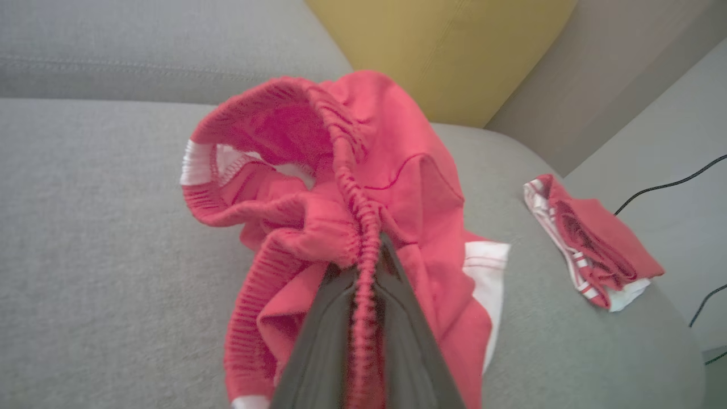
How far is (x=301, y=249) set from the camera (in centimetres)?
8.3

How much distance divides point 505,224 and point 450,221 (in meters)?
0.219

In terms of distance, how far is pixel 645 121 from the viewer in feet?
2.102

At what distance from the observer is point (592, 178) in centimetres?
74.9

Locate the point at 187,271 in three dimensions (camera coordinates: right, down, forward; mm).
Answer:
(-99, 31, 155)

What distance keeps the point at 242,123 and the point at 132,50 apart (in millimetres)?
347

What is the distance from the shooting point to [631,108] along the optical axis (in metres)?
0.585

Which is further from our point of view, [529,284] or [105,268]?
[529,284]

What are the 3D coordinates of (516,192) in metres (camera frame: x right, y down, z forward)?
(0.203, -0.032, 0.366)

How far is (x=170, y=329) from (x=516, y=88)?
29.78 inches

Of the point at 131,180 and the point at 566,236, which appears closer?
the point at 131,180

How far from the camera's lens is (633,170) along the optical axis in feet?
2.213

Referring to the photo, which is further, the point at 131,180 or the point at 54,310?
the point at 131,180

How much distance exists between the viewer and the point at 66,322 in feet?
0.398

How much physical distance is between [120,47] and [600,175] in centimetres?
102.5

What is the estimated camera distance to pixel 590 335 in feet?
0.839

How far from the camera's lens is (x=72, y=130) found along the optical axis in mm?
193
